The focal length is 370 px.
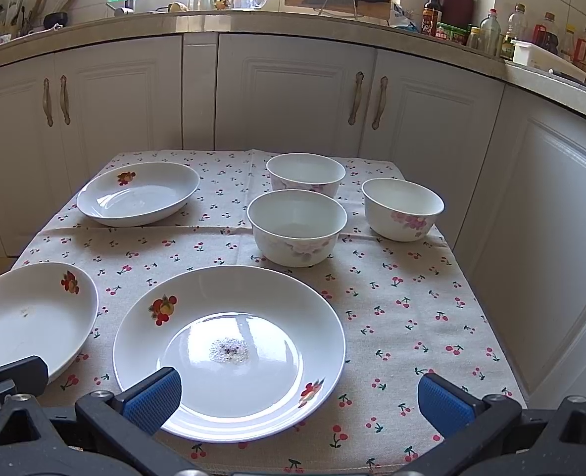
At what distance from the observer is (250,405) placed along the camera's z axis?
245 millimetres

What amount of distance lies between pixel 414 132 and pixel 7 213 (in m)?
1.293

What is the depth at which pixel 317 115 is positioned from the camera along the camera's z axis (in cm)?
89.6

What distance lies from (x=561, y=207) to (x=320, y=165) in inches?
21.06

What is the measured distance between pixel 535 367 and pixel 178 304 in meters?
0.769

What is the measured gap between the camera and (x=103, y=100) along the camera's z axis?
830mm

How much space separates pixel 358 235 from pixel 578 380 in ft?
1.765

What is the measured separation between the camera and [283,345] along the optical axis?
29.5 cm

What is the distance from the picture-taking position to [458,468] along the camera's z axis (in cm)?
5.3

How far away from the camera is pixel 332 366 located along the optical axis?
0.255m

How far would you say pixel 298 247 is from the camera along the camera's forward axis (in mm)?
361

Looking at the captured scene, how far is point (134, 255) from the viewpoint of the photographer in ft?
1.312

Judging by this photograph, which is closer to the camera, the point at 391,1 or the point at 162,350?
the point at 162,350

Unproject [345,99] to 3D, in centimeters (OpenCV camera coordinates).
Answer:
(12.8, -34.9, 87.3)

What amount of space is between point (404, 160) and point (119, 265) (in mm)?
795

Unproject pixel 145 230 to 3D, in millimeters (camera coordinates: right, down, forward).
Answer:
(-189, -14, 447)

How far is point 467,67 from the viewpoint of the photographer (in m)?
0.772

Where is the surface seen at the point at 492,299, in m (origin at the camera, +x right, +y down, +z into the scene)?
(0.543, 0.152, 0.887)

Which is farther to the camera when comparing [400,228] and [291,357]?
[400,228]

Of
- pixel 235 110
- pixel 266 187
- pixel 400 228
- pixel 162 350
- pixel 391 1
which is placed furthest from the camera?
pixel 391 1

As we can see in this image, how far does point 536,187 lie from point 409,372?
27.03 inches

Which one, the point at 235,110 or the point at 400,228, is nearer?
the point at 400,228

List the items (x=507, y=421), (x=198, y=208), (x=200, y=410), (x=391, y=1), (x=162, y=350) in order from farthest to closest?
(x=391, y=1), (x=198, y=208), (x=162, y=350), (x=200, y=410), (x=507, y=421)
